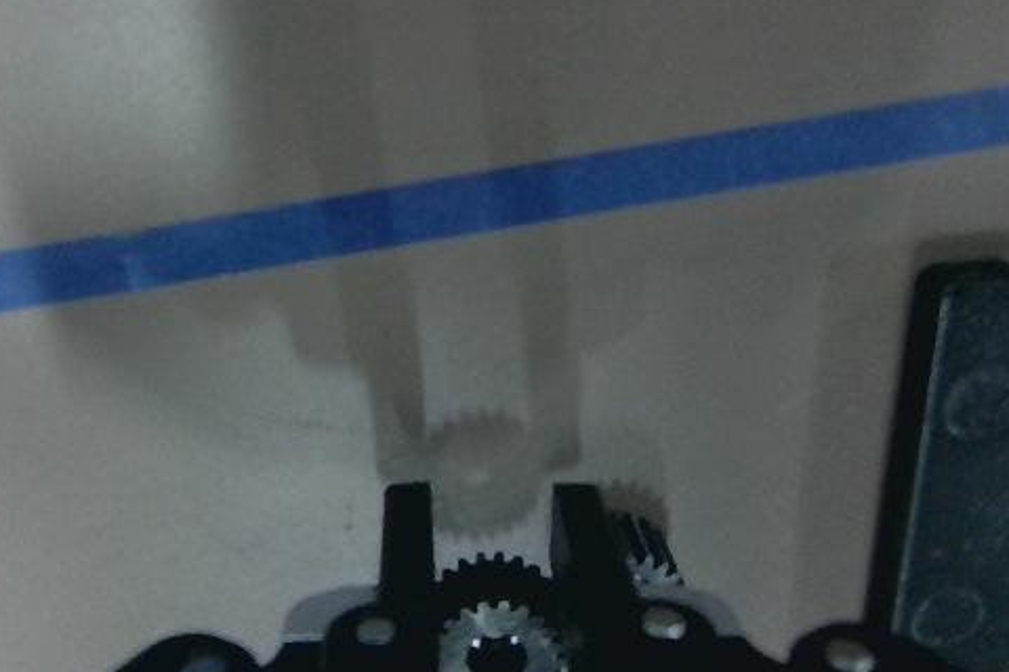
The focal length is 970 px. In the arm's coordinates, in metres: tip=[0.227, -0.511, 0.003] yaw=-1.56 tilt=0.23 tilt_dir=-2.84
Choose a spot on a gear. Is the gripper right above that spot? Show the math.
Gear: at (497, 652)
Where the gripper would land: (491, 544)
Gap right in the image ~ -0.001 m
Gap up in the image ~ -0.009 m
Image right, in the arm's axes = (cos(yaw), sin(yaw)) = (cos(-1.56), sin(-1.56)) = (0.011, -1.000)
Image up, in the arm's axes = (-sin(yaw), cos(yaw)) = (1.000, 0.011)
Move = gap right * image right + gap up * image up = -0.001 * (0.011, -1.000) + (-0.009) * (1.000, 0.011) = (-0.009, 0.001) m
Target = tip + move = (0.227, -0.511) + (-0.009, 0.001) = (0.218, -0.510) m
Distance to move = sqrt((-0.009)**2 + 0.001**2) = 0.009 m
Lined up (within 0.02 m)? 0.009 < 0.02, so yes
